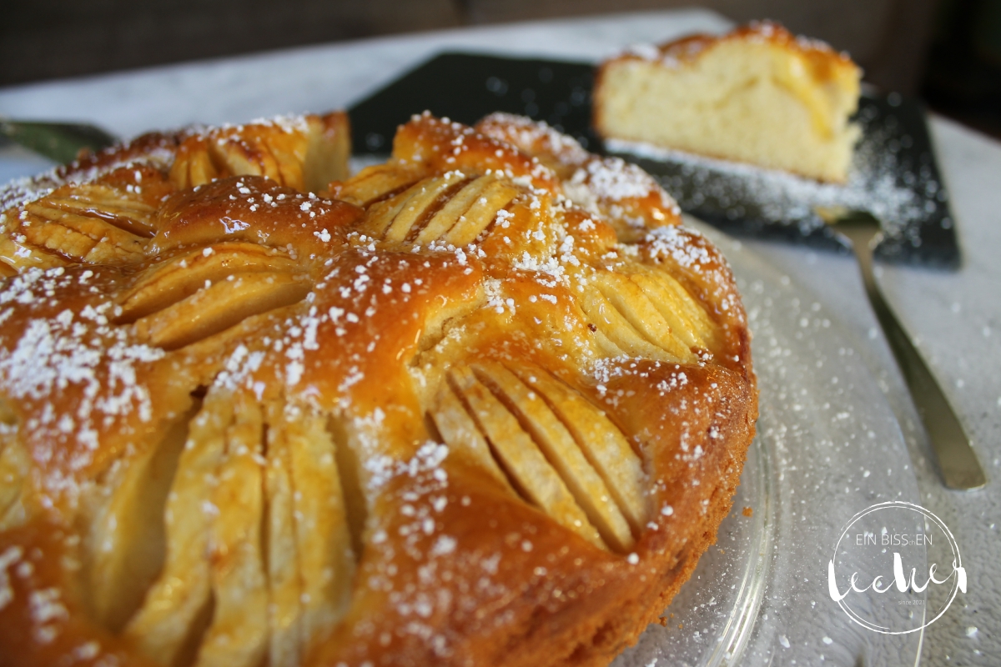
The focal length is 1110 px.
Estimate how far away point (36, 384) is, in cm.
22.0
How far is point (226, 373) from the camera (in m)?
0.225
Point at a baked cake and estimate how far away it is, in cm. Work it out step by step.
Pixel: (736, 100)
Endpoints: (596, 86), (854, 110)
Apparent span = √((854 − 596)² + (110 − 86)²) = 259 px
Actual span ≈ 11.1 cm
Depth = focal length × actual span ÷ apparent span = 1110 × 11.1 ÷ 259 = 47.6 cm
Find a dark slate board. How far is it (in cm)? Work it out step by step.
Pixel: (680, 178)
Endpoints: (374, 93), (950, 213)
Apparent span = √((950 − 374)² + (213 − 93)²) = 588 px
Actual span ≈ 25.4 cm
Depth = focal length × actual span ÷ apparent span = 1110 × 25.4 ÷ 588 = 47.9 cm
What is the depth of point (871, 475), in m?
0.278
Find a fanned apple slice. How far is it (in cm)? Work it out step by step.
Pixel: (319, 527)
Endpoints: (310, 415), (322, 635)
Apparent span = √((322 − 310)² + (635 − 415)²) = 220 px
Actual span ≈ 4.2 cm
Depth = focal length × actual span ÷ apparent span = 1110 × 4.2 ÷ 220 = 21.2 cm
